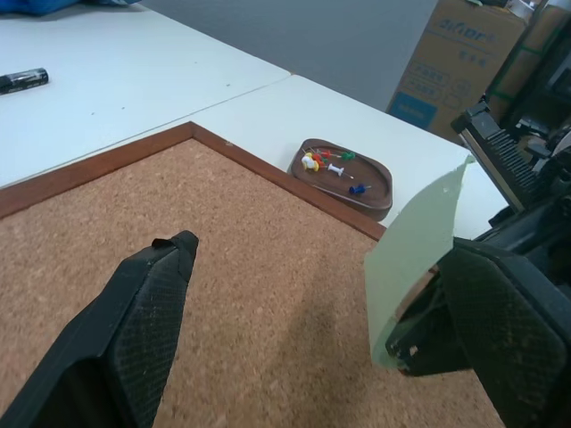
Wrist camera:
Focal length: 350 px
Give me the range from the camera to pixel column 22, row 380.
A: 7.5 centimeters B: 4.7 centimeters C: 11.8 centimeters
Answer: C
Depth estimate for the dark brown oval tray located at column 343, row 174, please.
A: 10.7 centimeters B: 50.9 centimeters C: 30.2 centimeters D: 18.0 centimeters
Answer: C
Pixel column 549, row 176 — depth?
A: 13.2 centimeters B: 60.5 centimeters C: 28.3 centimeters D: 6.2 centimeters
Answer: A
